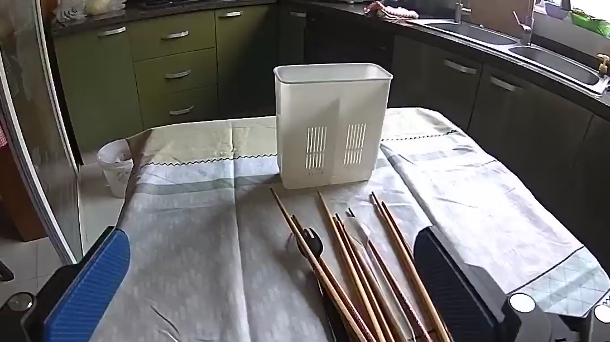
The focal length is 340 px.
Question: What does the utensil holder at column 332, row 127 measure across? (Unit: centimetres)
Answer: 14.2 cm

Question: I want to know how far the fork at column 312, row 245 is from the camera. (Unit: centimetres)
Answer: 36.0 cm

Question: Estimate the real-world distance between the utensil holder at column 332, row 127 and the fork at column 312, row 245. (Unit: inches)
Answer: 5.8 in

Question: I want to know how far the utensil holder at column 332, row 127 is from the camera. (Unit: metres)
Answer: 0.425 m

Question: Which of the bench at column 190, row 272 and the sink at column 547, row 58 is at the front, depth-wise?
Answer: the bench

